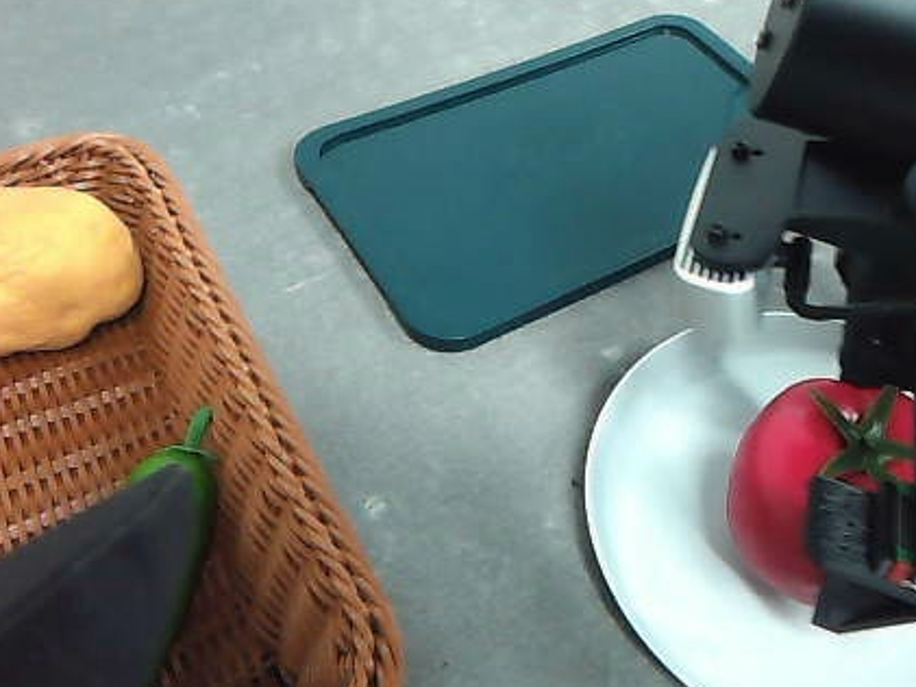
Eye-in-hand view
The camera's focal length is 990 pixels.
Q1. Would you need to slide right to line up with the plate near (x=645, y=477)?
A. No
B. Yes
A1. B

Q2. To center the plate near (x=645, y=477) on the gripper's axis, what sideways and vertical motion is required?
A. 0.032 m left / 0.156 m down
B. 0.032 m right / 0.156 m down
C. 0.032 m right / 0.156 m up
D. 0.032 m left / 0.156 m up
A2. B

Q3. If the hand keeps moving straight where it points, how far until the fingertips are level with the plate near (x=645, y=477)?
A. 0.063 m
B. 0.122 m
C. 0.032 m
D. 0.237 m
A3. D

